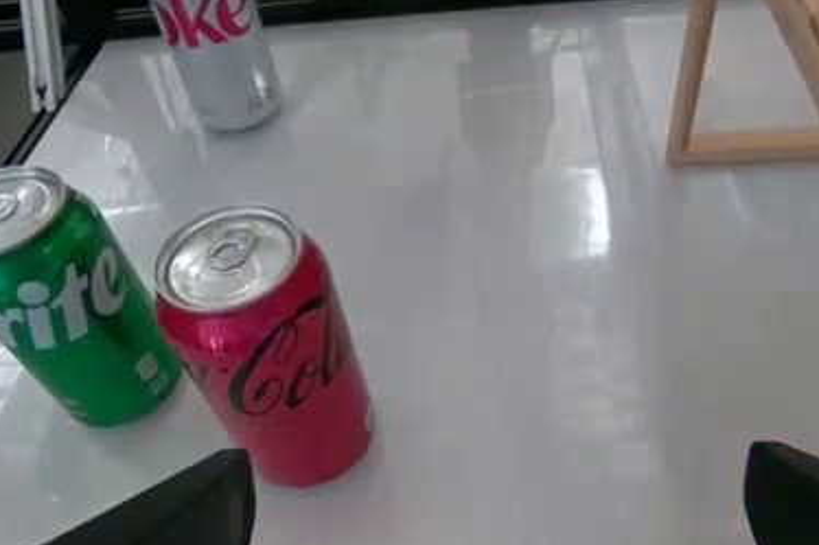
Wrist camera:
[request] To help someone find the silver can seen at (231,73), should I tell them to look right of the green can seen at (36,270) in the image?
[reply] yes
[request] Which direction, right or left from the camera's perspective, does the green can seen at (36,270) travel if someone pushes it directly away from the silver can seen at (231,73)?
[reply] left
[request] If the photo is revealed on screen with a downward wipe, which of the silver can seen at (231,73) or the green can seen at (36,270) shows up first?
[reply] the silver can
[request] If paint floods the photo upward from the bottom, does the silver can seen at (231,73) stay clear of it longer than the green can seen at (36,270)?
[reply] yes
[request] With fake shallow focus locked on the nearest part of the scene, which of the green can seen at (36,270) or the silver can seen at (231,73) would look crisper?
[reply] the green can
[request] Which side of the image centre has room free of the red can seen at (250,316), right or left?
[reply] right
